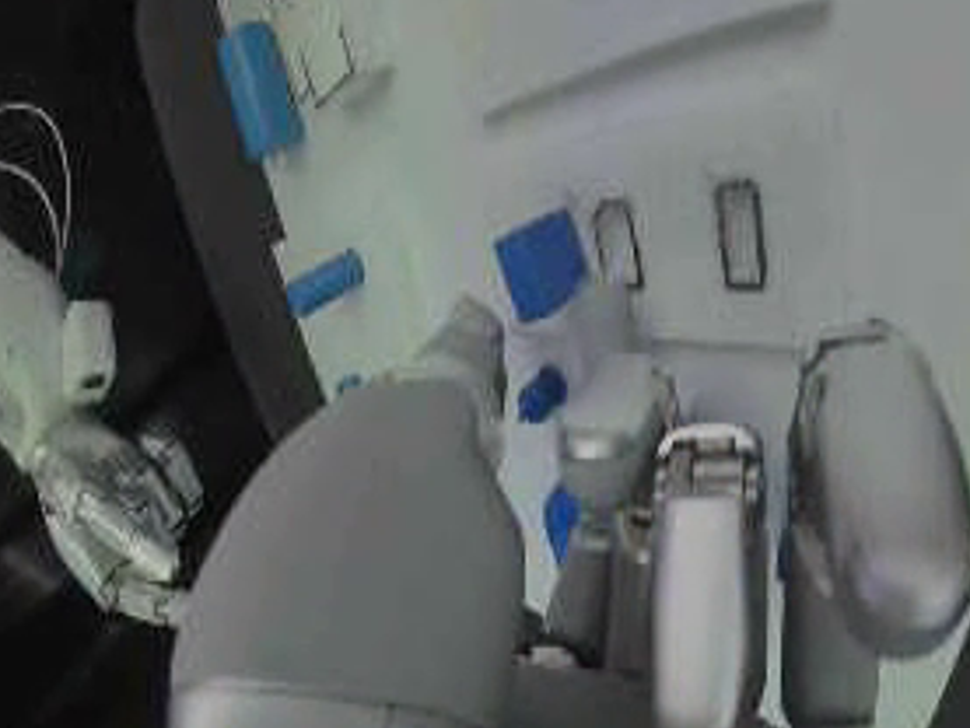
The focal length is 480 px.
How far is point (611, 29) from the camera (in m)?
0.111
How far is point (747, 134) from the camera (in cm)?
10.2
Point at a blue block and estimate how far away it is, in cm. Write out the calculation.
Position in the image: (250, 64)
Endpoints: (239, 24), (276, 149)
Span in pixels = sqrt((276 - 239)^2 + (149 - 24)^2) = 130 px
Real span ≈ 6.1 cm
Distance from the camera = focal length * real span / span in pixels = 480 * 6.1 / 130 = 22.5 cm
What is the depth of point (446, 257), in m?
0.198
